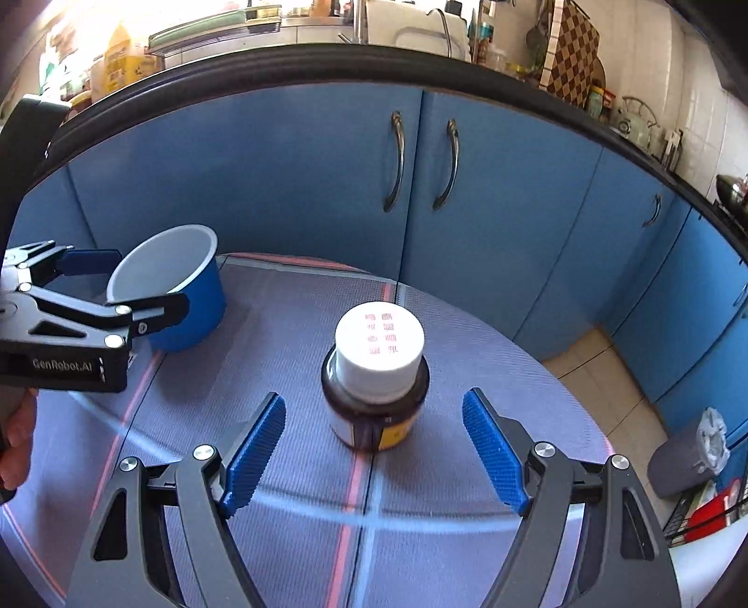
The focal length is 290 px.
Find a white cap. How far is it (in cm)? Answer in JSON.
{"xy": [377, 336], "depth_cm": 9.4}
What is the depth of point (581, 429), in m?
0.137
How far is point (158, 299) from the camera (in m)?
0.112
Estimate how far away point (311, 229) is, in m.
0.297
